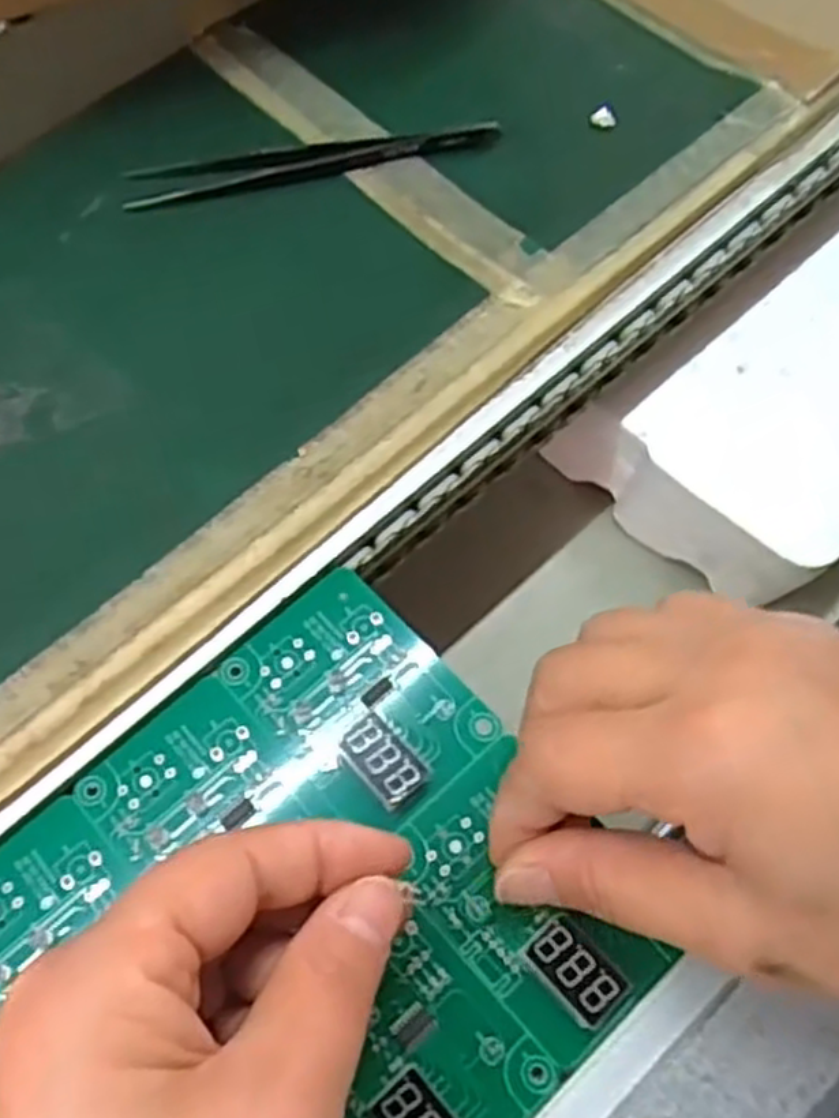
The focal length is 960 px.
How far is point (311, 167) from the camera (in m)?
0.343
